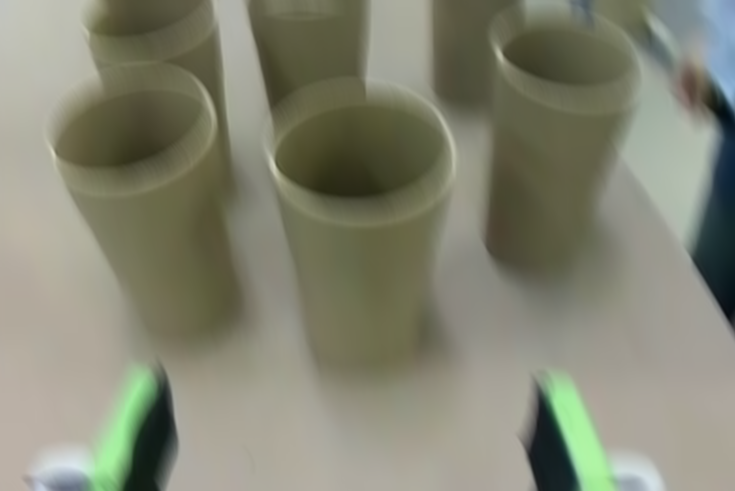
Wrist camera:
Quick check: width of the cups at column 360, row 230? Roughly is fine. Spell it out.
Seven centimetres.
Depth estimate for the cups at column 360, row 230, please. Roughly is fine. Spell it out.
Twenty-nine centimetres.
